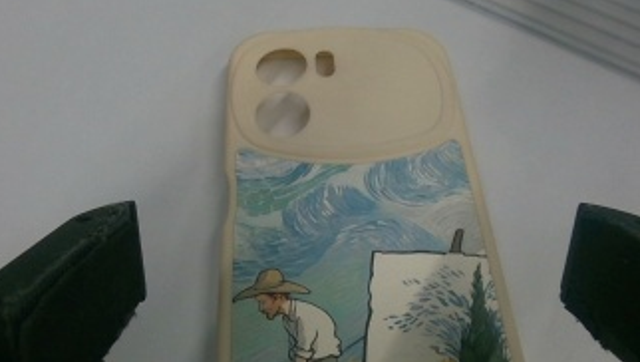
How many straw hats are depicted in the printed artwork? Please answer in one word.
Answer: One
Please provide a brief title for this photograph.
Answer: Illustrated item between gripper fingers
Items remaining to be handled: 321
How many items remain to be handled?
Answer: There are 321 items remaining to be handled.
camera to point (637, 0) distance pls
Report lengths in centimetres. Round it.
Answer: 19 cm
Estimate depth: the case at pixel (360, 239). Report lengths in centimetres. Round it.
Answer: 13 cm
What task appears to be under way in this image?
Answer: The gripper appears to be approaching a phone case in order to pick it up.
